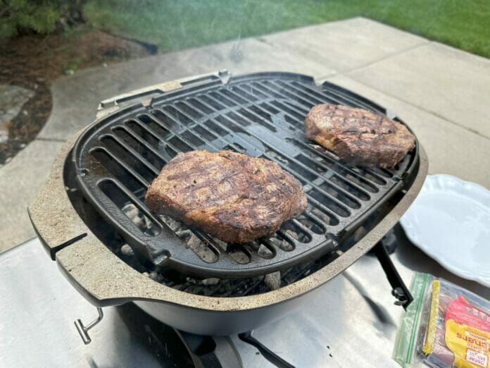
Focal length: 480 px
What distance is the grill leg at x=393, y=277 from the camera at?
578 mm
Estimate the distance between the camera and the point at x=117, y=115.
572 mm
how far the grill leg at x=393, y=277 from the point at x=117, y=115
380 mm
